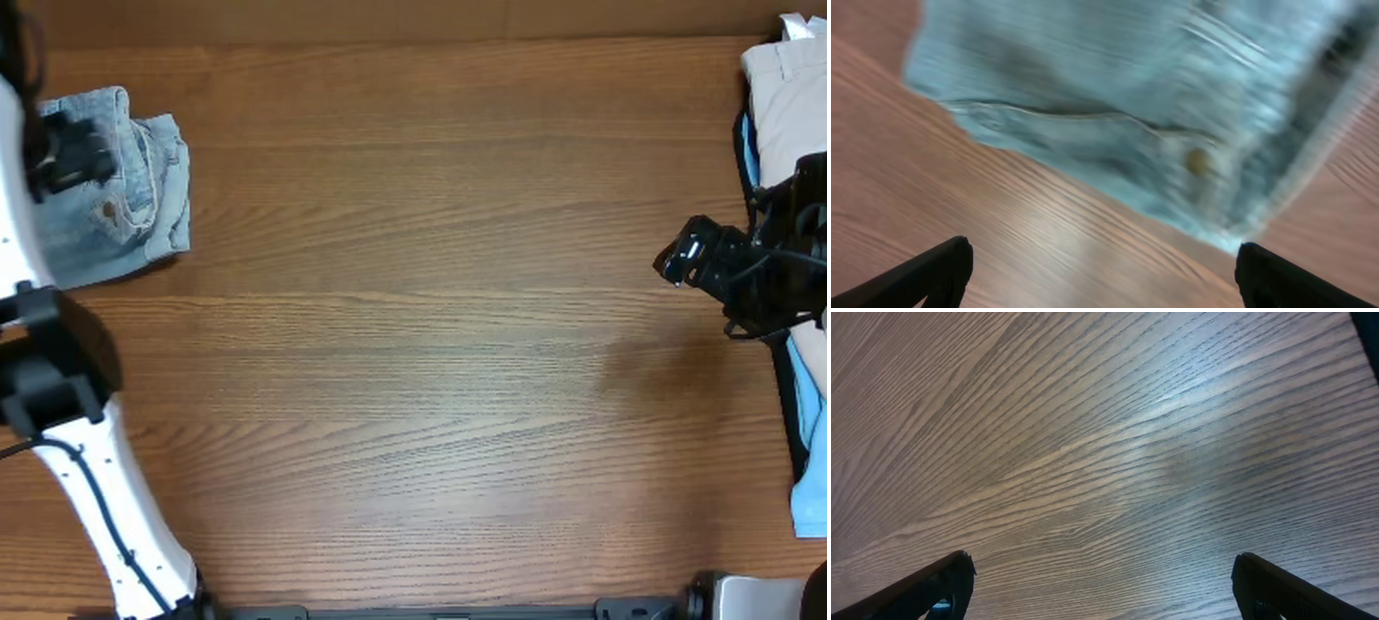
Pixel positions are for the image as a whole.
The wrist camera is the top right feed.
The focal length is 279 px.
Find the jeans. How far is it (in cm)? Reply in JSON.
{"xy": [1130, 102], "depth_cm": 21.0}
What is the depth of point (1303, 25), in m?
0.181
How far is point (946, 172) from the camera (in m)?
0.249
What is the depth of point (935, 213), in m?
0.265
